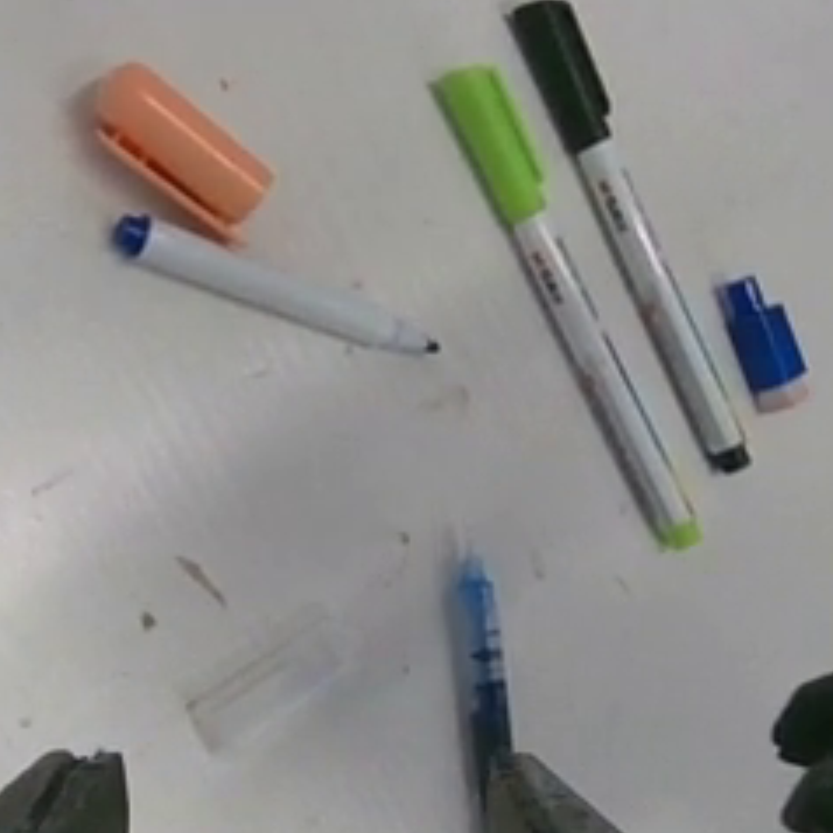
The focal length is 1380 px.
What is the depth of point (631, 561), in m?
0.38
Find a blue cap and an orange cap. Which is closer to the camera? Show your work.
Blue cap: pixel (764, 341), depth ≈ 39.7 cm
Orange cap: pixel (176, 148), depth ≈ 29.2 cm
Compare the depths: 29.2 < 39.7
Closer to the camera: orange cap
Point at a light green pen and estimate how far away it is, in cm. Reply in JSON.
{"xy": [561, 288], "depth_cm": 36.1}
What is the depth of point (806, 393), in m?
0.40
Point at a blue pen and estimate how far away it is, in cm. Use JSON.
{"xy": [481, 680], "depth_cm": 34.1}
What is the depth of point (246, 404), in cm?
31.8
